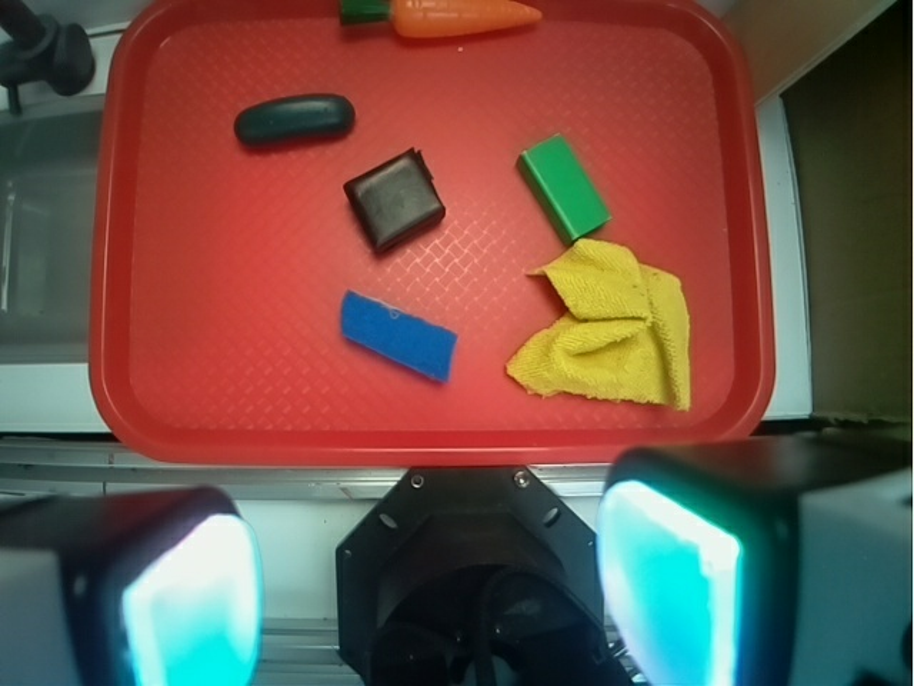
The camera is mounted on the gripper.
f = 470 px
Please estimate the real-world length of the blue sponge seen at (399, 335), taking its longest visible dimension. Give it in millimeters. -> Looks like 65 millimeters.
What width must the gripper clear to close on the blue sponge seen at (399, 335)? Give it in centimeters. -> Maybe 2.7 centimeters.
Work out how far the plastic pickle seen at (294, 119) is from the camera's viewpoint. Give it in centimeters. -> It's 26.3 centimeters away.
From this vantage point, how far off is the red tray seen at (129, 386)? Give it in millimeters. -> Roughly 263 millimeters from the viewpoint.
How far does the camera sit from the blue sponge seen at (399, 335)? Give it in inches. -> It's roughly 10.1 inches from the lens.
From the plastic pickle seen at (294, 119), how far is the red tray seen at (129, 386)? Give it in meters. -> Just about 0.180 meters.
